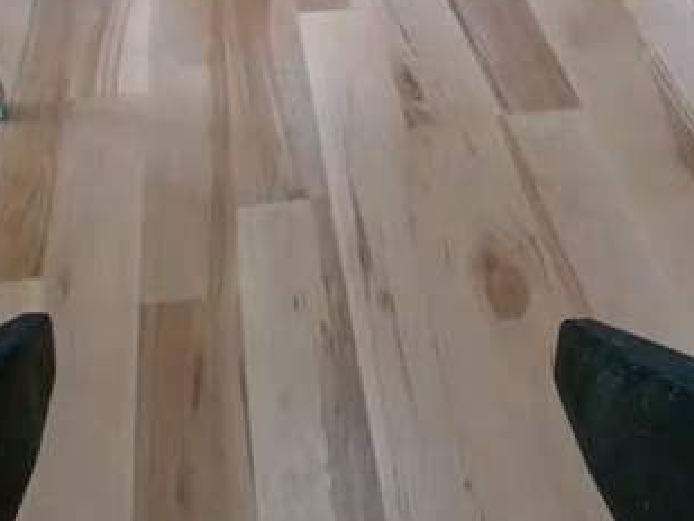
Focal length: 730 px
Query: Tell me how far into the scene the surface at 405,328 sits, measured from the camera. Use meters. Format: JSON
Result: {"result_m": 0.301}
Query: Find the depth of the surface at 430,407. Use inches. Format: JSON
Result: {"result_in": 11.1}
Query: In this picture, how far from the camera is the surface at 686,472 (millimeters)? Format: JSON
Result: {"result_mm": 87}
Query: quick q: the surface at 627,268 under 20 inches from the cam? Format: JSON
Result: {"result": true}
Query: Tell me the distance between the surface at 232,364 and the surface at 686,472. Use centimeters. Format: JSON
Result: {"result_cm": 21.8}
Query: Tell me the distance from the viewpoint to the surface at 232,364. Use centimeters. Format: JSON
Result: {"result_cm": 28.8}
